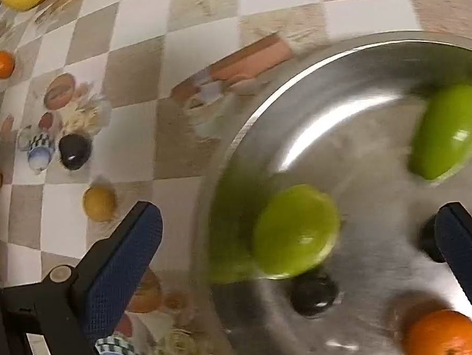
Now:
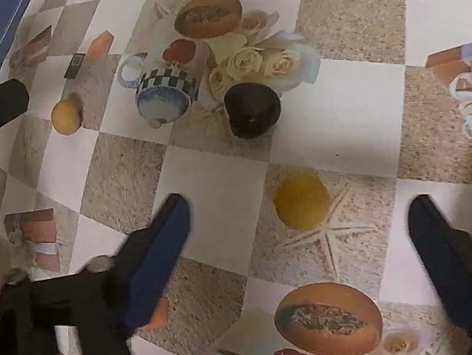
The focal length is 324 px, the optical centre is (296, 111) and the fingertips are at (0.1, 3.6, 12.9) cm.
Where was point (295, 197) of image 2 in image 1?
[93, 204]
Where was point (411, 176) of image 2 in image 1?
[161, 177]
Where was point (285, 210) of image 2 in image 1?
[90, 213]
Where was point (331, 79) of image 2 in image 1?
[117, 121]
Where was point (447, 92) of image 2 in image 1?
[182, 112]
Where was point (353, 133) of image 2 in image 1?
[128, 154]
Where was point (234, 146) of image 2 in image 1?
[72, 177]
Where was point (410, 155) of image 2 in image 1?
[160, 163]
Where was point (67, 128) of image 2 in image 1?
out of view
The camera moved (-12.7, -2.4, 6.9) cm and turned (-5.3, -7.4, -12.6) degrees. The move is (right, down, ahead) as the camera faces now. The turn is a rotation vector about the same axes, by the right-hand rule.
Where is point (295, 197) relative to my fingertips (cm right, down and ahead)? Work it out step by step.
Match in image 1: (93, 204)
Lens distortion: too large to triangulate
Estimated depth ≈ 13.9 cm
Right of the camera = (x - centre x) × depth / focal length = (295 - 296) × 13.9 / 324 = 0.0 cm
Down from the camera = (y - centre y) × depth / focal length = (197 - 111) × 13.9 / 324 = 3.7 cm
From the fingertips = (right, down, depth) - fingertips = (0.0, 3.7, 13.9) - (0.1, 3.6, 12.9) = (-0.1, 0.1, 1.0) cm
Would closing now pinch that exact spot? maybe
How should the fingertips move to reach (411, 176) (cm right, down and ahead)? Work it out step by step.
Match in image 1: (161, 177)
Lens distortion: too large to triangulate
Estimated depth ≈ 14.9 cm
Right of the camera ≈ 5.6 cm
Down from the camera ≈ 3.1 cm
From the fingertips = (right, down, depth) - fingertips = (5.6, 3.1, 14.9) - (0.1, 3.6, 12.9) = (5.5, -0.5, 2.0) cm
Would closing now pinch that exact spot? no
